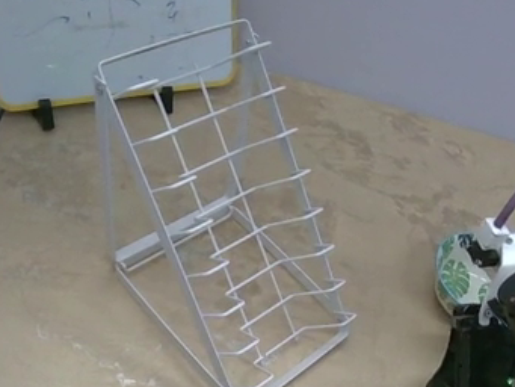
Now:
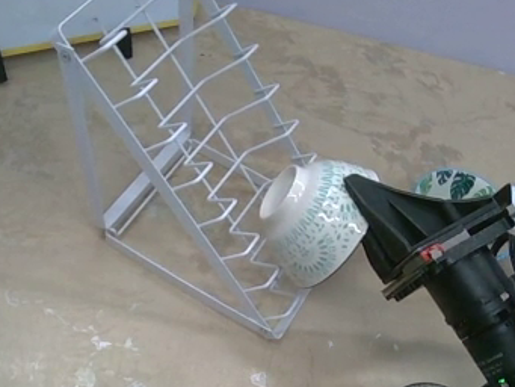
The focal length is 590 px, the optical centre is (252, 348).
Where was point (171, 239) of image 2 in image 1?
[199, 284]
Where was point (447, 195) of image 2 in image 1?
[467, 258]
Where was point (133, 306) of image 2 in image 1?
[159, 346]
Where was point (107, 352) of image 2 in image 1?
out of view
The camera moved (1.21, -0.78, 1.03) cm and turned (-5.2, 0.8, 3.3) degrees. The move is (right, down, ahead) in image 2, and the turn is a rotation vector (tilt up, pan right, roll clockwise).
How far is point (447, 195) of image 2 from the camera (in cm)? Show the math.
In image 1: (467, 258)
Lens distortion: small
With the camera's turn undone = (467, 258) rotated by (5.2, -0.8, -3.3) degrees = (455, 191)
Parallax in x = 455 − 447 = 8 px, too small to triangulate
Depth ≈ 66.5 cm
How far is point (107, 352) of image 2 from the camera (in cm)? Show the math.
In image 1: out of view, so can't triangulate
Depth ≈ 52.0 cm
